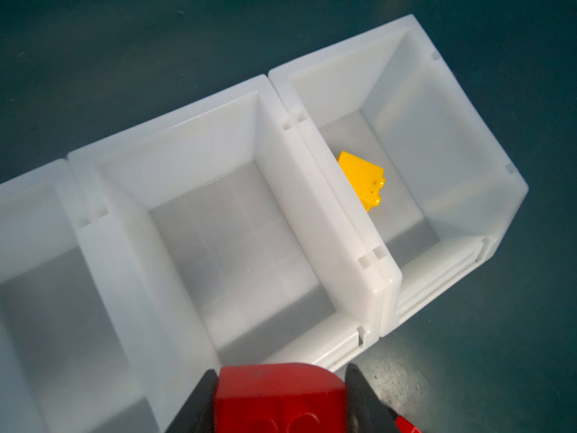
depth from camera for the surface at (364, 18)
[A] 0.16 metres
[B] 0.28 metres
B
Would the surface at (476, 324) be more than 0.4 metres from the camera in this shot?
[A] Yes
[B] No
B
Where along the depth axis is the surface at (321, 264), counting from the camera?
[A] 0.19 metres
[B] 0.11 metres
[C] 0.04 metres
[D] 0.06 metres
A
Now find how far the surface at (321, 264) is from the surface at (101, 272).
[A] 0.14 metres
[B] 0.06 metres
A
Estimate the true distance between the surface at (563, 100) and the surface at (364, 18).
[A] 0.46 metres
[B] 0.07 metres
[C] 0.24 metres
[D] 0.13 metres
C
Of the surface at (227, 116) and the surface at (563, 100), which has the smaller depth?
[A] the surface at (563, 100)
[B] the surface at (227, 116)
B
